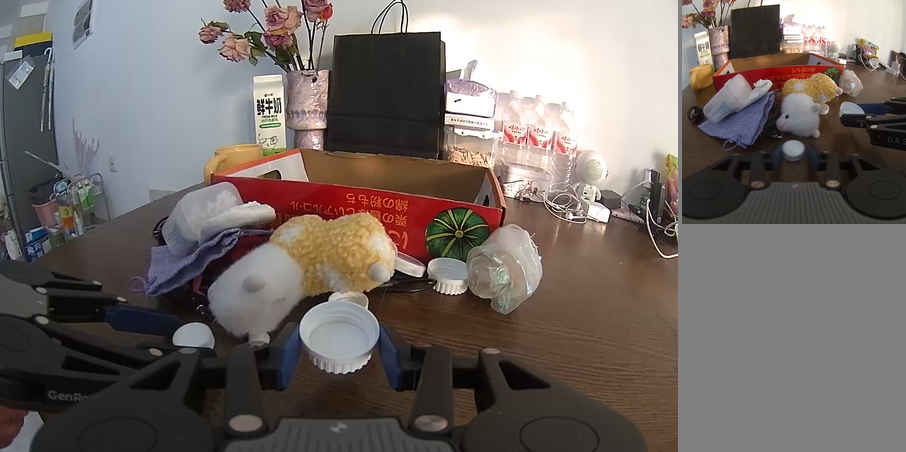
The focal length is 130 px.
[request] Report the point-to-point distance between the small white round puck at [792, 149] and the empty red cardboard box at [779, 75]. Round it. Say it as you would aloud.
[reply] Eighteen centimetres.
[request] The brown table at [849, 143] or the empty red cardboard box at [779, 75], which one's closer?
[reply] The brown table.
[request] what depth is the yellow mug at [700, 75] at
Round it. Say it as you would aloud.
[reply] Thirty-five centimetres.
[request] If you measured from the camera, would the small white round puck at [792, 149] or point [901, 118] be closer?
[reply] Point [901, 118].
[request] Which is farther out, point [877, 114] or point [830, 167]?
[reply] Point [877, 114].
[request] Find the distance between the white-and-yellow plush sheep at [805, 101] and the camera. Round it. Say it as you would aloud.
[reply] Nineteen centimetres.
